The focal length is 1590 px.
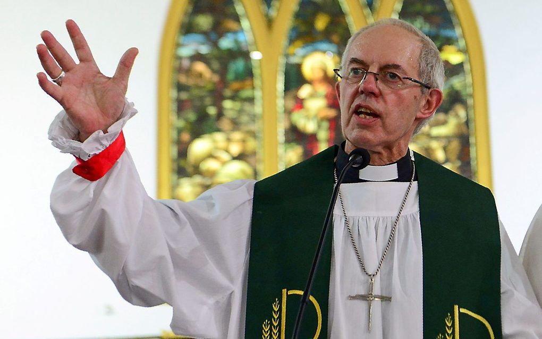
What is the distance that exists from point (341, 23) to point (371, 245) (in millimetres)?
6956

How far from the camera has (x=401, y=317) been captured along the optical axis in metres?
5.54

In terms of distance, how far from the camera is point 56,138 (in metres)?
4.61

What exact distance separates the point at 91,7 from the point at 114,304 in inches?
88.7

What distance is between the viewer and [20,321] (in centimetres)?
1080

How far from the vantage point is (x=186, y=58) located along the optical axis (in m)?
12.2

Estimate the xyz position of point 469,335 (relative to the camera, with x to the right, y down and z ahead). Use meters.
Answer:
(0.72, 0.60, 5.74)

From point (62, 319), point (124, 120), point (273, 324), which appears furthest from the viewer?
point (62, 319)

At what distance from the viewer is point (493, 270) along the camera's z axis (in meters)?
5.86

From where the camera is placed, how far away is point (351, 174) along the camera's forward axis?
620 centimetres

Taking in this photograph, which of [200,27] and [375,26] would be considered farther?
[200,27]

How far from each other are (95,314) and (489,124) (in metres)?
3.49

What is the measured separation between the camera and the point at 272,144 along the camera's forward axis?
12.1 m

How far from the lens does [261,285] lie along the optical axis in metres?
5.65

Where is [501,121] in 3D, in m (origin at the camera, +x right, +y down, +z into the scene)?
(1.79, -0.37, 12.33)

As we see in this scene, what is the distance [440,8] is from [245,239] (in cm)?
726

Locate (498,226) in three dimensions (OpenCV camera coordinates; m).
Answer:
(0.87, 0.22, 6.10)

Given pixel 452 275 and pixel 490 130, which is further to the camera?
pixel 490 130

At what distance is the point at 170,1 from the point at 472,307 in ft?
22.0

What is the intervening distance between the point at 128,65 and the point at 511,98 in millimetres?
8006

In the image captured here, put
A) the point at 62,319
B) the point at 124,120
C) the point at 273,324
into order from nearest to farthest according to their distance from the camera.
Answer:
the point at 124,120, the point at 273,324, the point at 62,319

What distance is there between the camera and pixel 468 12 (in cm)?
1263

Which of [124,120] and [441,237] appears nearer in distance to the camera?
[124,120]
